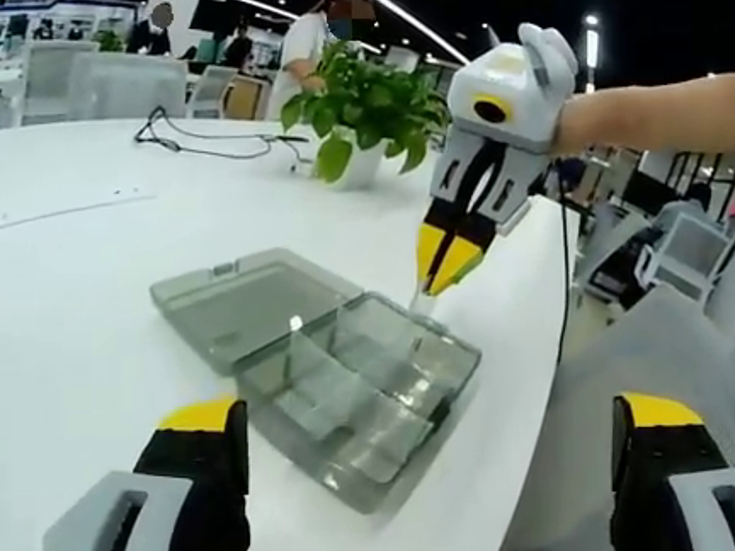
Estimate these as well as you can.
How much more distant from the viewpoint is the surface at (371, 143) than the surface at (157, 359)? 45.0 centimetres
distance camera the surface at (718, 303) 149.7 centimetres
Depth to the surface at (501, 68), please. 18.3 centimetres
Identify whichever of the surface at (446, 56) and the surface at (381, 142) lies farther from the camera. The surface at (446, 56)
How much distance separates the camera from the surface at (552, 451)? 25.4 centimetres
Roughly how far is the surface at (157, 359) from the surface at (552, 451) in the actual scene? 32.8 centimetres
